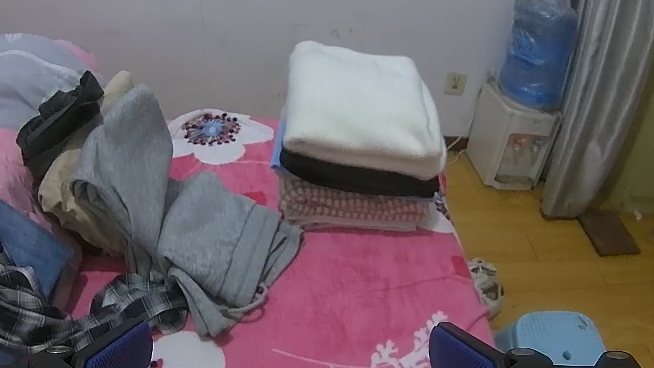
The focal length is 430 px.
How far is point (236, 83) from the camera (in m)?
1.599
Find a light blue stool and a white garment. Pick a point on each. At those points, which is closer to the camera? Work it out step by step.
Light blue stool: pixel (566, 337), depth: about 79.1 cm
White garment: pixel (354, 109), depth: about 58.9 cm
Compare the depths: 58.9 < 79.1
Answer: white garment
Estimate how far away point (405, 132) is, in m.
0.572
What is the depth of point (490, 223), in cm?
147.7
